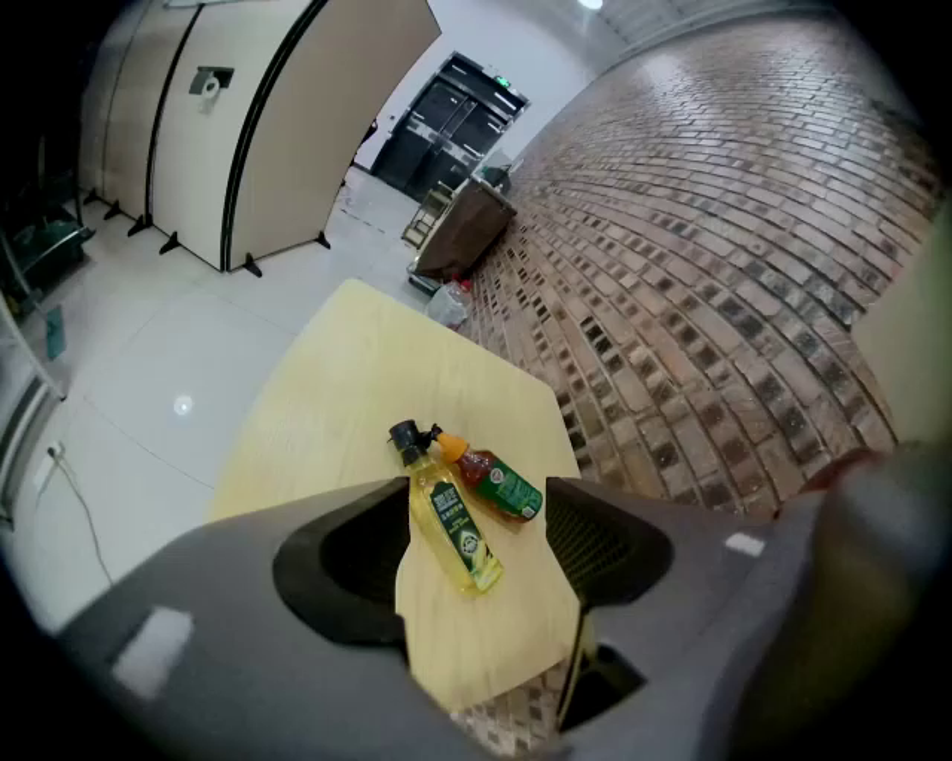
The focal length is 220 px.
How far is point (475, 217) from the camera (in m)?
1.465
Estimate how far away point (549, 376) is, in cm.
71.8
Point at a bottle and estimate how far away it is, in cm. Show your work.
Position in the image: (484, 471)
Edges: (472, 488), (495, 457)
Size in pixels = sqrt((495 - 472)**2 + (488 - 457)**2) = 39 px
Physical size ~ 4.9 cm
Depth = focal length * physical size / size in pixels = 220 * 4.9 / 39 = 27.6 cm
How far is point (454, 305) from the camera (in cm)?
141.1
